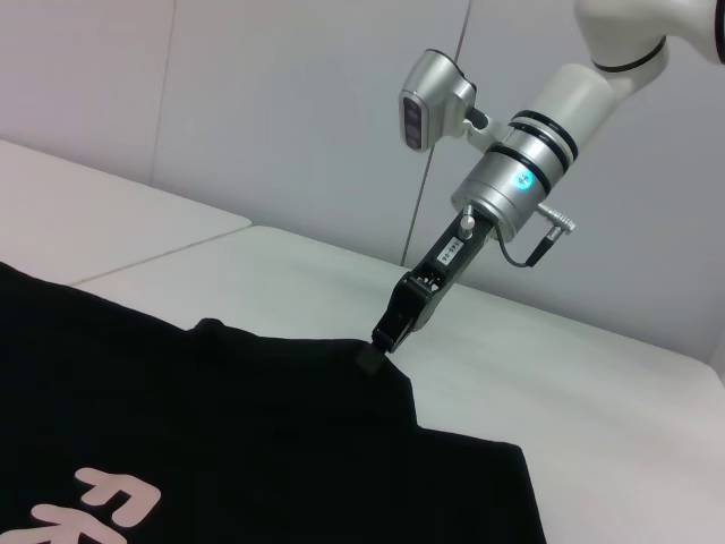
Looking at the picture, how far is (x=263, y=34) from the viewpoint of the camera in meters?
0.886

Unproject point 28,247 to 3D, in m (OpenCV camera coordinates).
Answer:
(-0.303, -0.027, 0.648)

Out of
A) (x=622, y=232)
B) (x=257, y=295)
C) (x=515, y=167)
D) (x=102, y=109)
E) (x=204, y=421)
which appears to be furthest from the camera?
(x=102, y=109)

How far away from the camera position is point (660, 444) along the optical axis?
0.564 meters

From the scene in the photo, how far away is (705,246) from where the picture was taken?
81.4cm

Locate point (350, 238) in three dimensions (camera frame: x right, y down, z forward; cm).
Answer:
(-0.5, -5.1, 92.7)

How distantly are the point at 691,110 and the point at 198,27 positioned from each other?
609mm

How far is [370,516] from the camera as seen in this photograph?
14.87 inches

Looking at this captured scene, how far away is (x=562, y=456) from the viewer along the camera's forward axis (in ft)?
1.664

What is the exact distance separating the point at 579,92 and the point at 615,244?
37.2cm

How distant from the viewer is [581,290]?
863 mm

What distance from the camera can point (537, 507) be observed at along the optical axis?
0.424m

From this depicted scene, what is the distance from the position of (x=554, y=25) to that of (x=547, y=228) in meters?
0.236

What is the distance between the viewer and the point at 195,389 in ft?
1.516

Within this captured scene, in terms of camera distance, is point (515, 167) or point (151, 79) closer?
point (515, 167)

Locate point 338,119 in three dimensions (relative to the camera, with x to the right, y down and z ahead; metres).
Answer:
(-0.021, -0.203, 0.890)

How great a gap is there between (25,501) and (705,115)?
2.505 ft

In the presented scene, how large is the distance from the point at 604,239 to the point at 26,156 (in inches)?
30.34

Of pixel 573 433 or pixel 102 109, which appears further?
pixel 102 109

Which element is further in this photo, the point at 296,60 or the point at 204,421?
the point at 296,60

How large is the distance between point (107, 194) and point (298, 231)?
0.249 meters

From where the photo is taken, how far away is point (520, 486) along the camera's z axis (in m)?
0.437

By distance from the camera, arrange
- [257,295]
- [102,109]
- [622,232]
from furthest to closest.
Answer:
[102,109], [622,232], [257,295]
